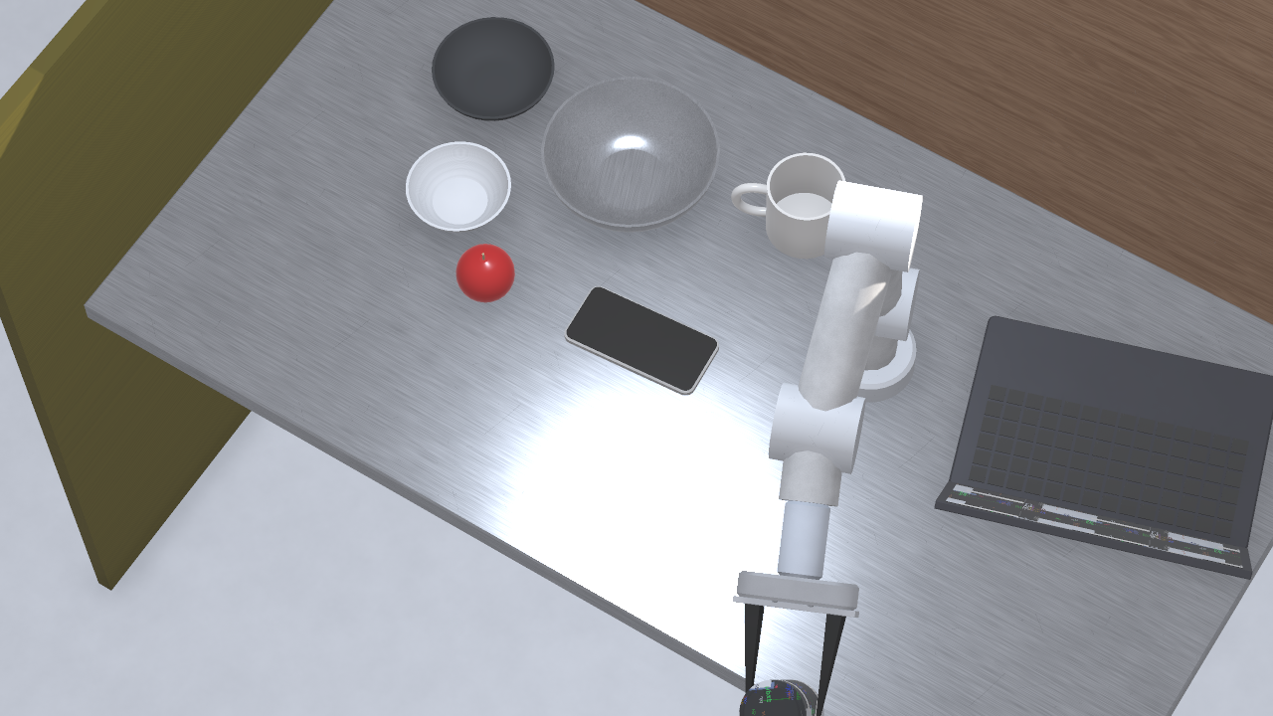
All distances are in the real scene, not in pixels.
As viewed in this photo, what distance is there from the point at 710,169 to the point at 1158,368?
0.506 m

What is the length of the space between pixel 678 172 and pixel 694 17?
0.777m

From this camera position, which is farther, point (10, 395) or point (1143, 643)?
point (10, 395)

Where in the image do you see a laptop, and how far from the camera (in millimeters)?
(1113,446), 3330 millimeters

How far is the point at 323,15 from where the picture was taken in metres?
3.620

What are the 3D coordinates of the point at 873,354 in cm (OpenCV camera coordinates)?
(23.7, -0.3, 332.4)

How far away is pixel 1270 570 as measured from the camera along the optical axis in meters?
4.159

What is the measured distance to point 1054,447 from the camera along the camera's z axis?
10.927ft

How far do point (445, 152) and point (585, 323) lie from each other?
0.249 m

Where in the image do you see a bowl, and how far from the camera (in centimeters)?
[457, 186], 350.4 centimeters

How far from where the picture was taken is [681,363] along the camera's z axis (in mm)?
3390

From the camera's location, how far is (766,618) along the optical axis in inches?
128.27

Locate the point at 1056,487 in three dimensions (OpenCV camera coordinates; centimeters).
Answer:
(41.8, 12.9, 330.8)

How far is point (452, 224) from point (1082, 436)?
69.2cm

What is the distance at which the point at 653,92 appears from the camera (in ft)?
11.514

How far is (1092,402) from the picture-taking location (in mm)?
3355

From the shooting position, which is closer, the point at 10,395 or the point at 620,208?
the point at 620,208

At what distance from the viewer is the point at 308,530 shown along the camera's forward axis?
13.815 ft

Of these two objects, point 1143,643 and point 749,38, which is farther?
point 749,38
